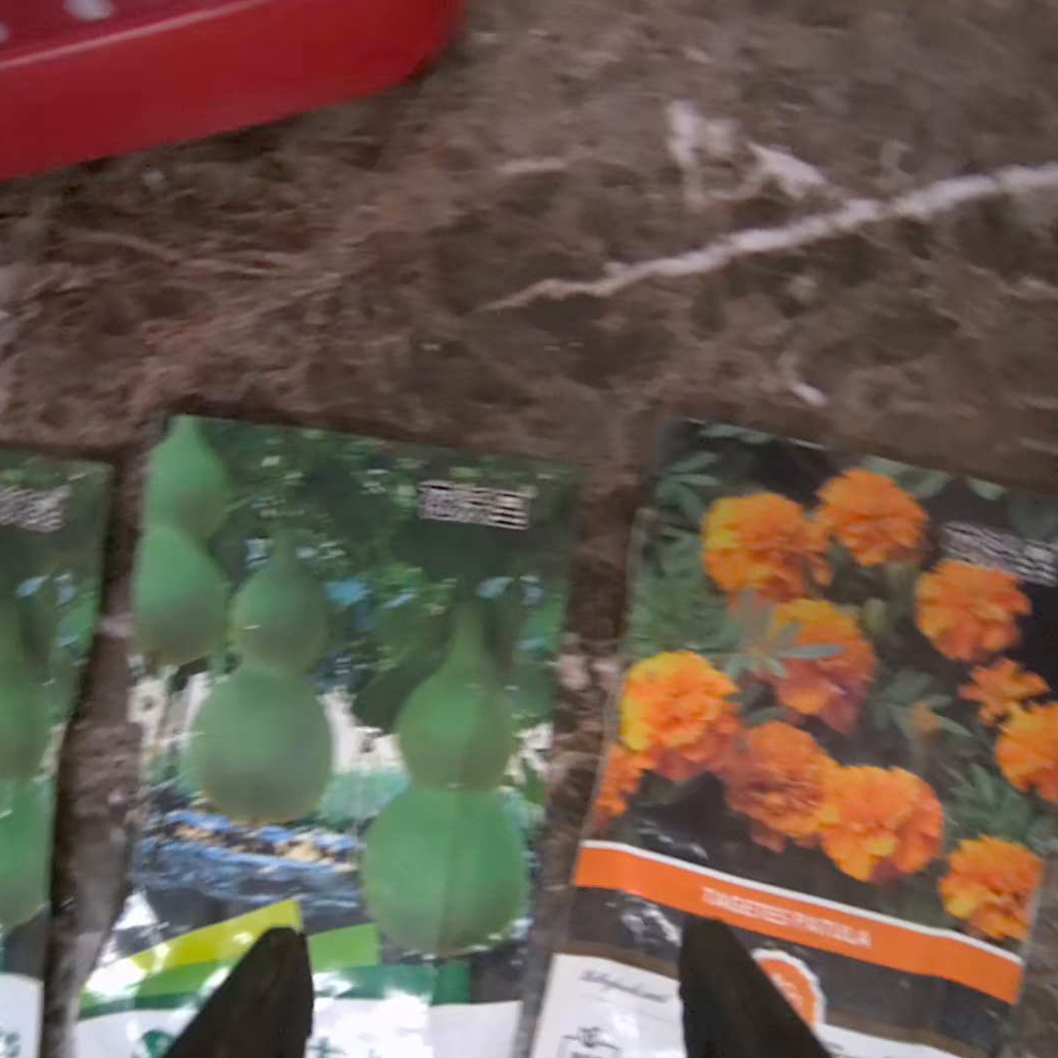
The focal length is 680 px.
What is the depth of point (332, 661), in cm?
17.6
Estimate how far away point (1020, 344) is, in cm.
17.3
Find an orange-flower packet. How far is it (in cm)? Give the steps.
Position in the image: (848, 716)
Endpoints: (600, 779), (1044, 869)
Size in pixels = sqrt((1044 - 600)^2 + (869 - 779)^2) = 453 px
Real size ≈ 10.9 cm
Depth = focal length * real size / size in pixels = 680 * 10.9 / 453 = 16.4 cm
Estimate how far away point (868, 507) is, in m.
0.172
